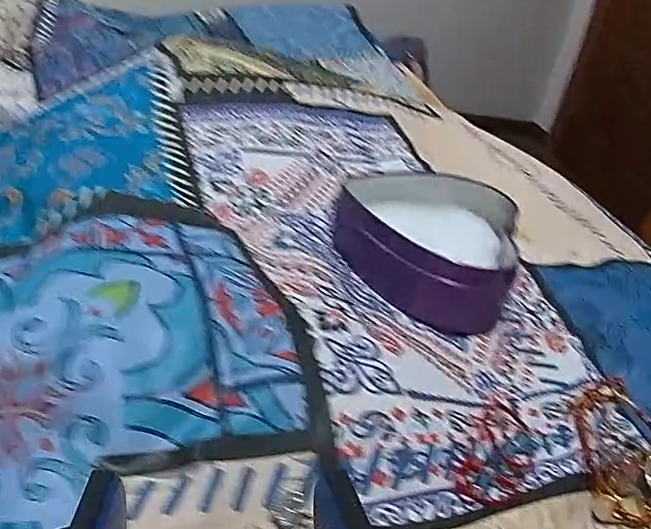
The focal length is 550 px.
Which of point (630, 420) or point (402, 12) is the shorter distance from the camera? Format: JSON
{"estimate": "point (630, 420)"}
How far is point (402, 12) away from point (72, 351)? Answer in mm. Format: JSON
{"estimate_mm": 1849}
whether point (603, 94) is farther from the viewer than point (72, 351)
Format: JSON
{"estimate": true}
How far off is point (93, 176) from point (409, 77)? Answer in mm. Format: JSON
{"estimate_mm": 654}
Guess how far point (517, 241) is from the lens. Answer in mm. Format: JSON
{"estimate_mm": 336}
Estimate the distance between the camera and point (409, 77). Answer in mm. Format: JSON
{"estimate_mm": 821}
Determine the distance from point (630, 420) to point (517, 241). Answer in mm. Format: JSON
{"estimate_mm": 140}
